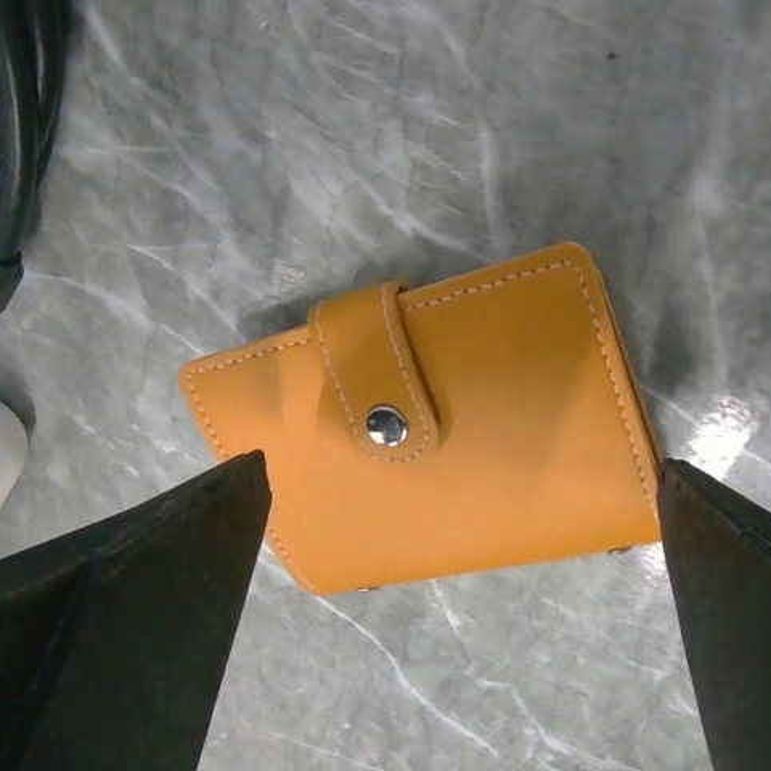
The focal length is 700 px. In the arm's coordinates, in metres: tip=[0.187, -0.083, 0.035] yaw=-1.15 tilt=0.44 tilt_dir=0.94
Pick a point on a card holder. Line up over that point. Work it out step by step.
Card holder: pixel (437, 410)
Where the gripper would land: (472, 443)
Offset right in the image ≈ -0.008 m
Offset up in the image ≈ 0.007 m
Image right, in the arm's axes = (cos(yaw), sin(yaw)) = (cos(-1.15), sin(-1.15)) = (0.408, -0.913)
Image up, in the arm's axes = (-sin(yaw), cos(yaw)) = (0.913, 0.408)
Move = offset right × image right + offset up × image up = -0.008 × (0.408, -0.913) + 0.007 × (0.913, 0.408) = (0.003, 0.010) m
Goal = tip + move = (0.187, -0.083) + (0.003, 0.010) = (0.190, -0.073) m
Distance to move = √(0.003² + 0.010²) = 0.010 m
Lined up before moving (within 0.02 m)? 0.010 < 0.02, so yes
